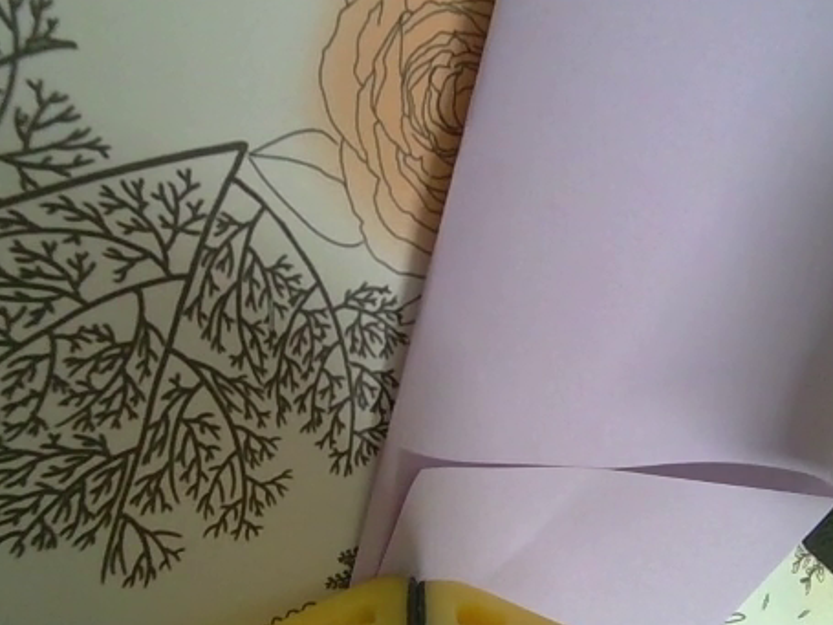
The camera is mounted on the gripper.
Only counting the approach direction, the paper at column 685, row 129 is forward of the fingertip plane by 3.6 centimetres.
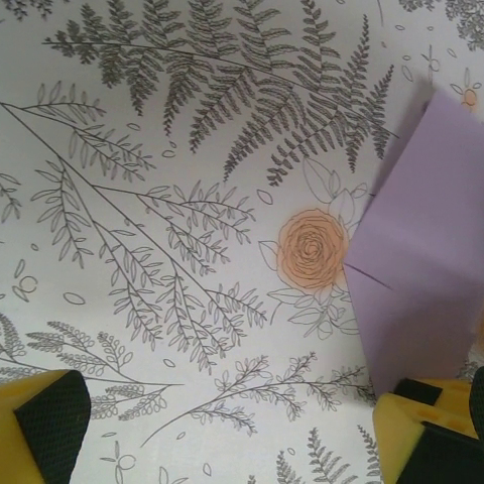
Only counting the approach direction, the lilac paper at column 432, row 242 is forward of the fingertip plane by 13.3 centimetres.
